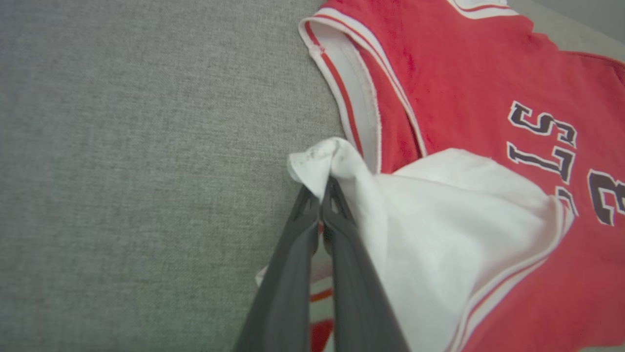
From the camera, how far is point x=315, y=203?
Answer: 8.7 centimeters.
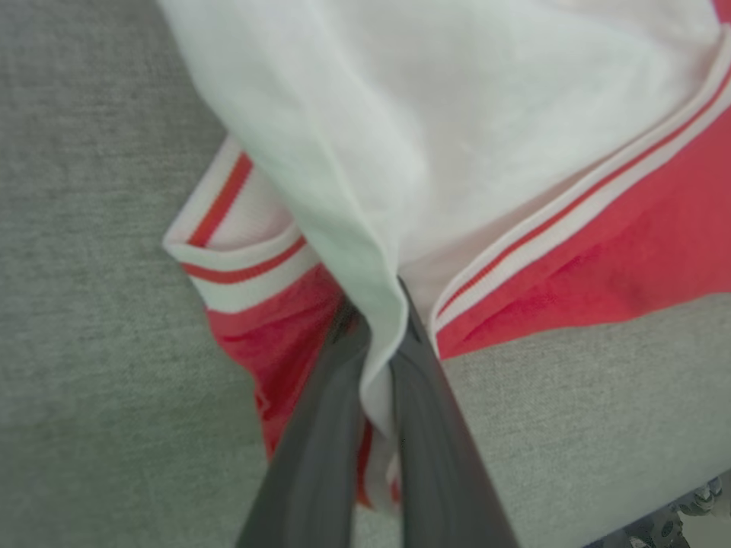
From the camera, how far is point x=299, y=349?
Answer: 9.3 centimeters.
